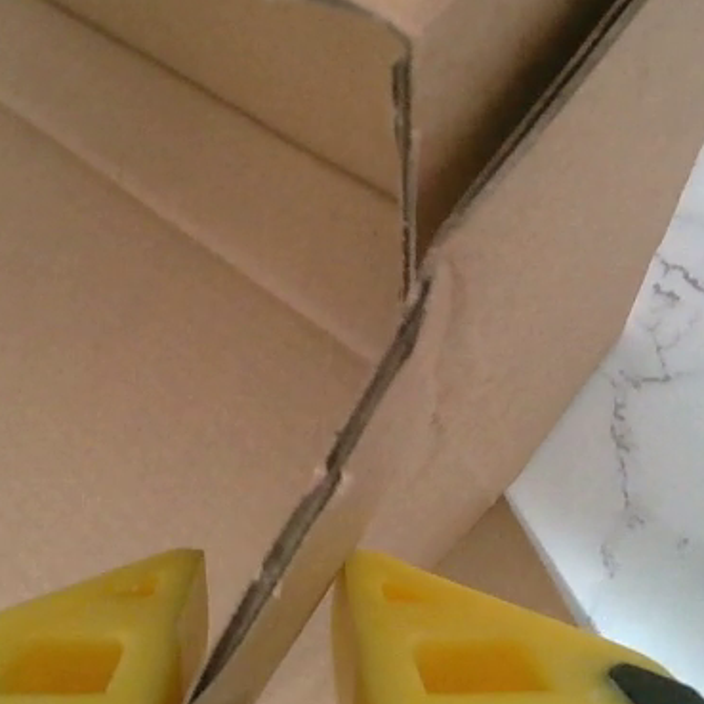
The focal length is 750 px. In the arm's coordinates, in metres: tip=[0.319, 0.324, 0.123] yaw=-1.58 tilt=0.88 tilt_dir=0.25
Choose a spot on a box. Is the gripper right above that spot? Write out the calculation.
Box: pixel (258, 222)
Where the gripper would land: (401, 608)
Error right in the image ≈ -0.036 m
Error up in the image ≈ 0.113 m
Image right, in the arm's axes = (cos(yaw), sin(yaw)) = (cos(-1.58), sin(-1.58)) = (-0.009, -1.000)
Image up, in the arm's axes = (-sin(yaw), cos(yaw)) = (1.000, -0.009)
Move = error right * image right + error up * image up = -0.036 * (-0.009, -1.000) + 0.113 * (1.000, -0.009) = (0.113, 0.035) m
Goal = tip + move = (0.319, 0.324) + (0.113, 0.035) = (0.432, 0.359) m
Length of the move = sqrt(0.113^2 + 0.035^2) = 0.118 m
Lined up (within 0.02 m)? 0.118 >= 0.02, so no
